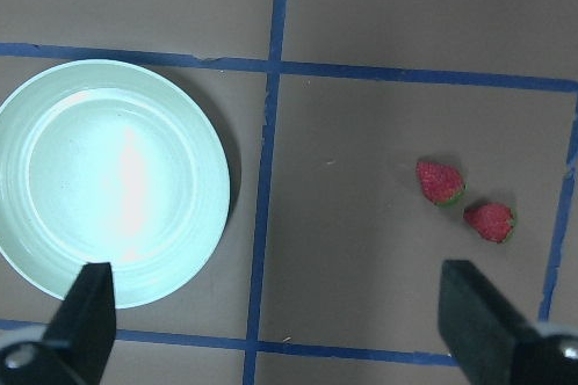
(1) Is the gap between the fingertips and the strawberry at (442, 184) smaller than 160mm? Return a boolean.
Solution: false
(2) Along the gripper's forward direction, how far do the fingertips have left to the plate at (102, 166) in mm? Roughly is fine. Answer in a sentence.
Solution: To be level with the plate, the gripper must still advance 270mm.
(3) Should you shift left or right to be lined up with the plate? Answer in a sentence.
Solution: Aligning the TCP with the plate requires a shift to the left.
